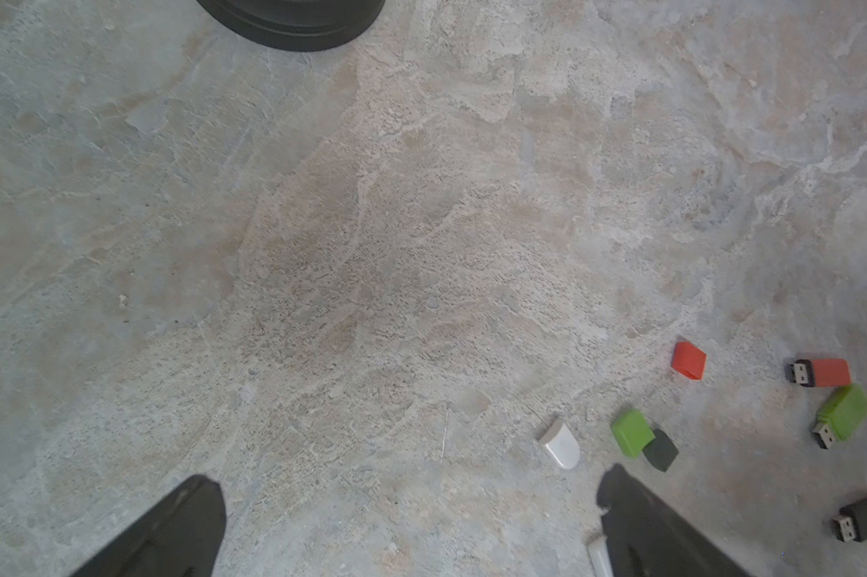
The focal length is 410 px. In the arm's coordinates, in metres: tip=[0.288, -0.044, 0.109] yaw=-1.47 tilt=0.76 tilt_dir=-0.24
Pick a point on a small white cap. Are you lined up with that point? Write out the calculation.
Small white cap: at (558, 442)
Spot straight below the gripper: (350, 427)
Error right in the image ≈ 0.104 m
Error up in the image ≈ -0.011 m
Image right, in the arm's axes = (cos(yaw), sin(yaw)) = (cos(-1.47), sin(-1.47)) = (0.101, -0.995)
Image up, in the arm's axes = (-sin(yaw), cos(yaw)) = (0.995, 0.101)
Move = error right × image right + error up × image up = 0.104 × (0.101, -0.995) + (-0.011) × (0.995, 0.101) = (0.000, -0.105) m
New position = tip + move = (0.288, -0.044) + (0.000, -0.105) = (0.288, -0.149) m
Length of the move = √(0.000² + (-0.105)²) = 0.105 m
Lined up (within 0.02 m)? 0.105 ≥ 0.02, so no
